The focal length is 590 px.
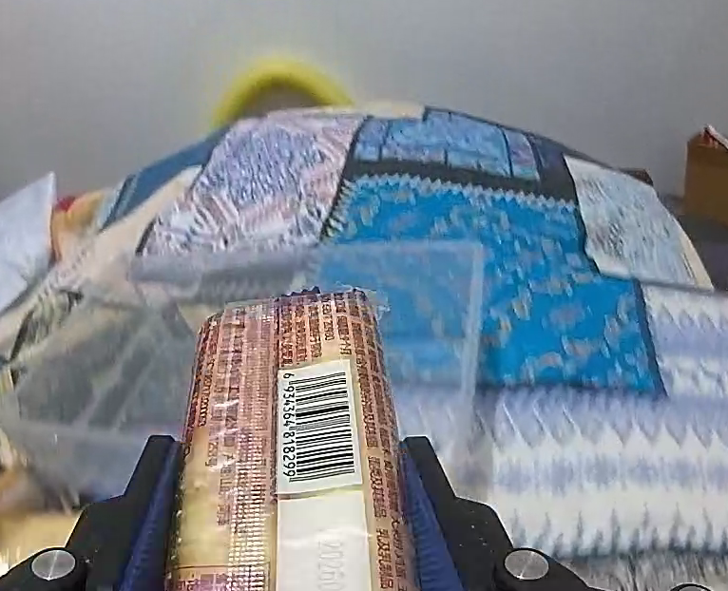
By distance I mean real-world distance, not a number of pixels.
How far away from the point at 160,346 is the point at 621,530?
1.111ft

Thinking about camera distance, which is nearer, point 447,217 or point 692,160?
point 447,217

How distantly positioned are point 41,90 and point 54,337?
1.303 meters

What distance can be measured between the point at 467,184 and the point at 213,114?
1.081 metres

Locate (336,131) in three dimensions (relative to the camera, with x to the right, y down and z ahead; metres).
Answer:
(-0.027, -0.178, 0.625)

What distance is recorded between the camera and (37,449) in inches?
11.43

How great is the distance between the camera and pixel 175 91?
1.410 meters

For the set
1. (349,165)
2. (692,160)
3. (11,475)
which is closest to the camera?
(11,475)

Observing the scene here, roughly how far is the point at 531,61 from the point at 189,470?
1.411 m

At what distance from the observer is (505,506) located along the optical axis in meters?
0.283

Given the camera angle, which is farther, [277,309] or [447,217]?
[447,217]

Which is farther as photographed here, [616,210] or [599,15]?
[599,15]

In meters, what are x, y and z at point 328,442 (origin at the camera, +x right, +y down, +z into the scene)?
(-0.006, 0.027, 0.106)

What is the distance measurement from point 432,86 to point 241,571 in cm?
140.7

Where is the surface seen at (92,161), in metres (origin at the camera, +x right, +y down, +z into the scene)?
(-0.770, -0.395, 1.533)

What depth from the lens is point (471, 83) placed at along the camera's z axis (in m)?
1.353

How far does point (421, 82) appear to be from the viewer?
4.469 ft

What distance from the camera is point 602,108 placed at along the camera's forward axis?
53.14 inches

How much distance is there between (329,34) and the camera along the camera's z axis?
1.311m

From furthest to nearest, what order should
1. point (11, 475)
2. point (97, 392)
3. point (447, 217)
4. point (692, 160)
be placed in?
point (692, 160) > point (447, 217) > point (97, 392) > point (11, 475)

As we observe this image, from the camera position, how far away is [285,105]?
1.397 metres

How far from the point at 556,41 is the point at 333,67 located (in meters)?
0.550

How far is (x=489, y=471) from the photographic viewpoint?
30.3cm
